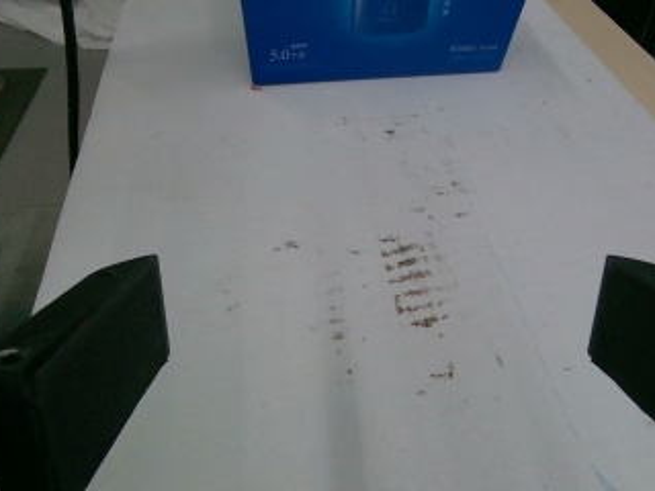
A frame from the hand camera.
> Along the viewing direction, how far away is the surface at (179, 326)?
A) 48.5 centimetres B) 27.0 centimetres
B
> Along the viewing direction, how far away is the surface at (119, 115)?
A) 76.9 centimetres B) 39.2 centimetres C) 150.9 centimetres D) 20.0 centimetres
B
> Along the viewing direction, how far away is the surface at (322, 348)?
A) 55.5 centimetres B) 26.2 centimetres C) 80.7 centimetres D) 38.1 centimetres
B
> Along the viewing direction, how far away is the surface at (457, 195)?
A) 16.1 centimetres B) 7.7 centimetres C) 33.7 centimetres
C
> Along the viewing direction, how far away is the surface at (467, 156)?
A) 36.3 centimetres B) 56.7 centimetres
A
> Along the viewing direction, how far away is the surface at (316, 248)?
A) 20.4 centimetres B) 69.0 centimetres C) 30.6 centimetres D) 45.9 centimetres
C
